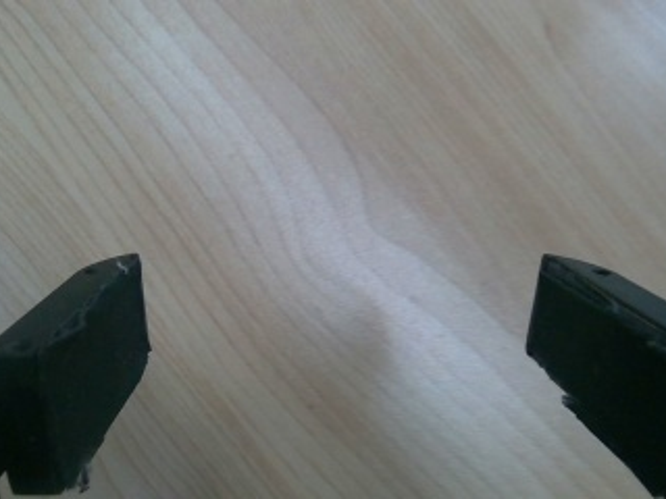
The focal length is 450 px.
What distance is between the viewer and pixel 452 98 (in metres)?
0.171

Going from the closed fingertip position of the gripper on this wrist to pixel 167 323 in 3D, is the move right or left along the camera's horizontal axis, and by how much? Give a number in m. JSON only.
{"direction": "left", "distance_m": 0.052}

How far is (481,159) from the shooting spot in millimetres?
168

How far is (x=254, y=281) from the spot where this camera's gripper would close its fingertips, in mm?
41

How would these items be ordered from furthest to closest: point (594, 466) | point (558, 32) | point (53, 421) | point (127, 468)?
point (558, 32) → point (594, 466) → point (127, 468) → point (53, 421)

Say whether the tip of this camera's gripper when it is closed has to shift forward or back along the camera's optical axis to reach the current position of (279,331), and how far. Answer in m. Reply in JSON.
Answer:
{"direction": "forward", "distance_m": 0.031}

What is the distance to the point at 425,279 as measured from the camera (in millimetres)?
155

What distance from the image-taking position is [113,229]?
5.52 inches

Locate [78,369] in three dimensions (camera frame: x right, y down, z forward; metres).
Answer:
(-0.039, 0.018, 0.066)

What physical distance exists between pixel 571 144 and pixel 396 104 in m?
0.068

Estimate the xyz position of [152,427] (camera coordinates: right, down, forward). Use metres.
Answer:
(-0.054, 0.054, 0.132)

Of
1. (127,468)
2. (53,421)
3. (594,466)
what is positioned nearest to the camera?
(53,421)

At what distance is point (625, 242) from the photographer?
0.563 feet

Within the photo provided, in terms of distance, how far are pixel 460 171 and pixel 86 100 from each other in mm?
132

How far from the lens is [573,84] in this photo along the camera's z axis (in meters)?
0.181

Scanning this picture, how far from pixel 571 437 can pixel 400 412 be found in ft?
0.189

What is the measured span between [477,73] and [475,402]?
119 mm

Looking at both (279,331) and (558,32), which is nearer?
(279,331)

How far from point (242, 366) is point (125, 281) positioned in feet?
0.217

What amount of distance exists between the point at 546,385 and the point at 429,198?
7.3 cm

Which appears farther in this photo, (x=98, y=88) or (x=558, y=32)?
(x=558, y=32)

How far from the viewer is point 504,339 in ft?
0.512

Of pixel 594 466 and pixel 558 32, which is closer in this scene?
pixel 594 466

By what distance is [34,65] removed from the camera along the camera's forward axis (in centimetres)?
14.6

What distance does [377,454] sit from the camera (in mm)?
142

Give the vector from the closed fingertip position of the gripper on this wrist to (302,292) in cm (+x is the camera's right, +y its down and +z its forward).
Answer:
(-1.0, 0.7, 3.4)

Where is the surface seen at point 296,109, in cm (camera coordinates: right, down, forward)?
(-1.3, -5.0, 15.9)
